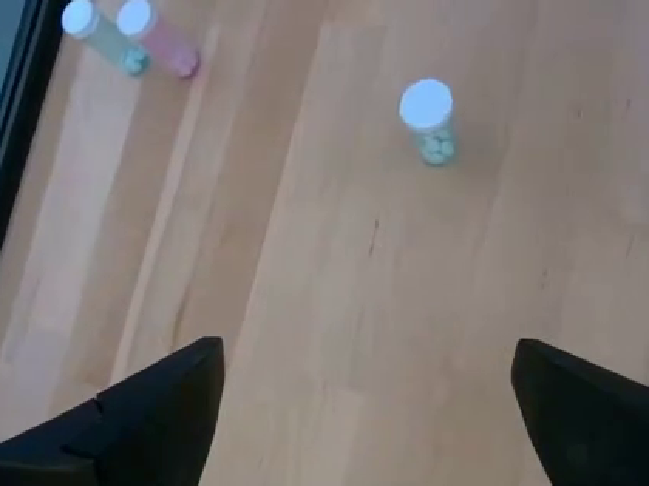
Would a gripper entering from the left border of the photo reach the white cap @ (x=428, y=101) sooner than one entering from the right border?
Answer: no
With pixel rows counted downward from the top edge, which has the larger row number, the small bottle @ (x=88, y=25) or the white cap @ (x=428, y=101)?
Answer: the white cap
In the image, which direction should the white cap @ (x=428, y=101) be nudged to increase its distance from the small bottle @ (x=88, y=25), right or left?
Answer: right
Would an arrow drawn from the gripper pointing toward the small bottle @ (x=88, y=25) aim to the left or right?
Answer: left
